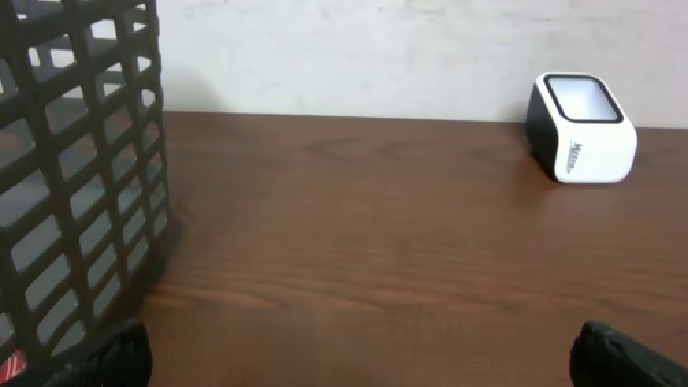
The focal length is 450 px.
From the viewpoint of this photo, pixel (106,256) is 26.7 cm away.
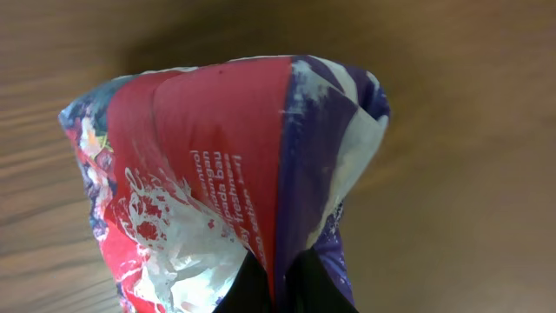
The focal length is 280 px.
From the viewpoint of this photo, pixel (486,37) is 24.1 cm away.
